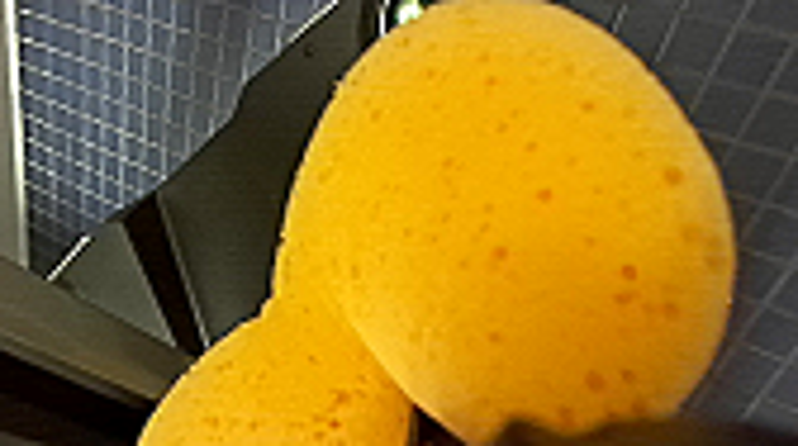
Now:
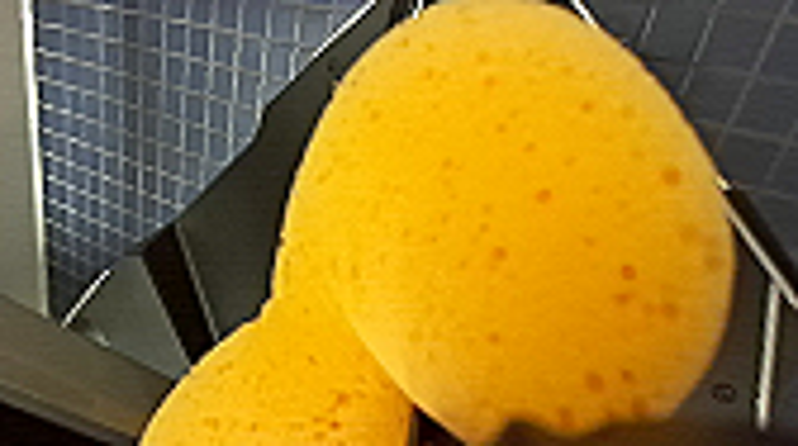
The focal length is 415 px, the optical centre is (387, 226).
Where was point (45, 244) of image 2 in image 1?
[25, 206]
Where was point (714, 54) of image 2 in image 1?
[678, 57]
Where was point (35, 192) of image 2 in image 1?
[16, 154]
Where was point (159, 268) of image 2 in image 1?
[139, 235]
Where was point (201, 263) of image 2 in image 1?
[183, 237]
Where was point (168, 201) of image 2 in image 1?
[148, 169]
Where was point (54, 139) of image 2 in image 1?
[35, 102]
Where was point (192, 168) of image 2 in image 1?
[177, 139]
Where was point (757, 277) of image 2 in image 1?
hidden
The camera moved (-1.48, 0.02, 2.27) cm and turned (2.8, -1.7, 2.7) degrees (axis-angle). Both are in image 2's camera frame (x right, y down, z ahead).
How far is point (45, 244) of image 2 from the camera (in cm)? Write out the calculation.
In image 1: (25, 206)
Lens distortion: small
Without the rotation = (25, 206) rotated by (-2.8, 1.7, -2.7) degrees = (46, 243)
Shift in x = 46 - 45 = 1 px, too small to triangulate
Estimated depth ≈ 96.8 cm
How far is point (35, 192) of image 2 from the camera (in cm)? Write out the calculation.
In image 1: (16, 154)
Lens distortion: small
Without the rotation = (16, 154) rotated by (-2.8, 1.7, -2.7) degrees = (37, 193)
Shift in x = 37 - 35 = 2 px, too small to triangulate
Estimated depth ≈ 93.7 cm
